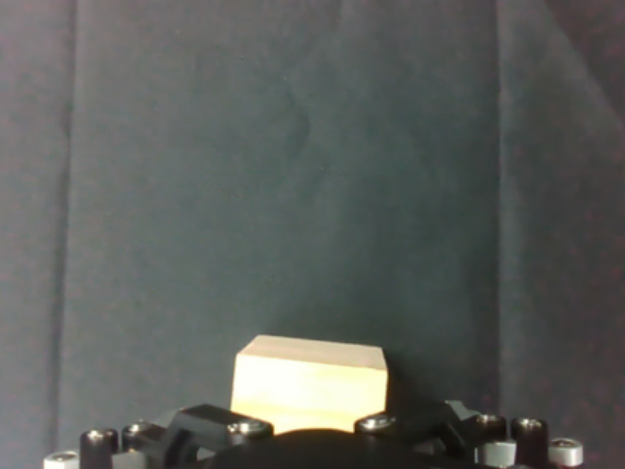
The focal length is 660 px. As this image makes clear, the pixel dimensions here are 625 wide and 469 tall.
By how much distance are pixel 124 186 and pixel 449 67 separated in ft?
0.561

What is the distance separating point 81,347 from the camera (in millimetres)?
328

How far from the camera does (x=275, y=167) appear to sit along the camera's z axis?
0.326 m

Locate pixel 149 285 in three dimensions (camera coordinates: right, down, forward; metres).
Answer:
(-0.080, 0.025, 0.327)

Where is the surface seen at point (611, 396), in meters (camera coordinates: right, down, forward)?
(0.142, 0.077, 0.314)

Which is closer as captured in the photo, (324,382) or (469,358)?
(324,382)

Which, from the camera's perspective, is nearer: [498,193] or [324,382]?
[324,382]

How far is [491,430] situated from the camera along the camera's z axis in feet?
0.515

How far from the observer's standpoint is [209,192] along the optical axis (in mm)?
327

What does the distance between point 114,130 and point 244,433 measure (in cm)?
23.0

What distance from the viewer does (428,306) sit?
320mm

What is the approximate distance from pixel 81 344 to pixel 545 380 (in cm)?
22.6

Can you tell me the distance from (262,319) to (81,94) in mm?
144

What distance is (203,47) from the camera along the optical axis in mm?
330

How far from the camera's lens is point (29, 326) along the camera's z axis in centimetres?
33.0

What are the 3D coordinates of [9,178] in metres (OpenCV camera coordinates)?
(-0.151, -0.028, 0.332)

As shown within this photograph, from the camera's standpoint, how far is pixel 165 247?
0.327 m

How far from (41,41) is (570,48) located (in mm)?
262

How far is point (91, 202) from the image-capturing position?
33.0 cm

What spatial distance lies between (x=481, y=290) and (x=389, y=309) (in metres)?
0.046

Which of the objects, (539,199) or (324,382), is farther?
(539,199)
